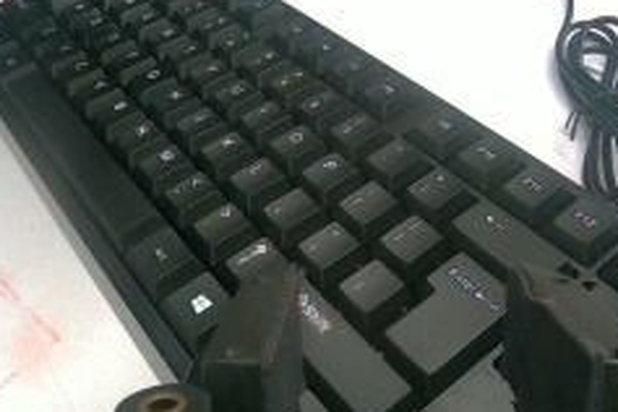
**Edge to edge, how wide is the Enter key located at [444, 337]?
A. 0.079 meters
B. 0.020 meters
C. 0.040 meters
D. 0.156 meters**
B

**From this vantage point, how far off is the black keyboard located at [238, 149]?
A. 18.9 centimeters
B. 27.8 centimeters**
A

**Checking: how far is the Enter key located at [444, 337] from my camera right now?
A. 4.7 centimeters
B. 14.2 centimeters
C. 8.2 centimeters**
B

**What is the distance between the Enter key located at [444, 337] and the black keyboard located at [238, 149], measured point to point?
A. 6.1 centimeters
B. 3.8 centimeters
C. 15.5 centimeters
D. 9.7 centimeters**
D

